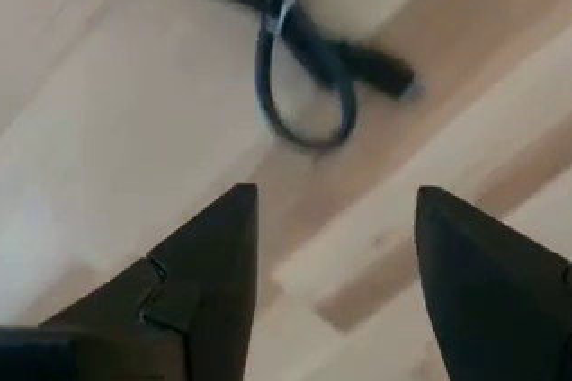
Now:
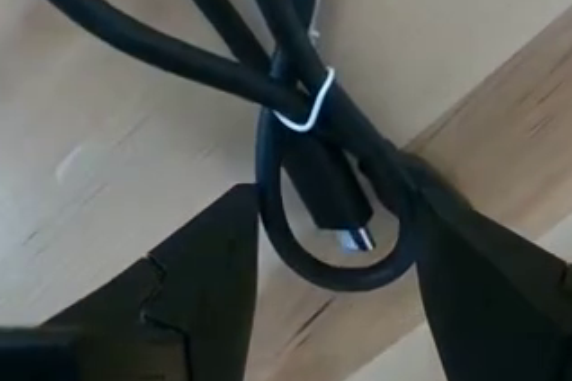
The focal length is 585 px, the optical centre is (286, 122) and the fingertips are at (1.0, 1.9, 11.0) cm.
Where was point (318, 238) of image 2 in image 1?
[316, 106]
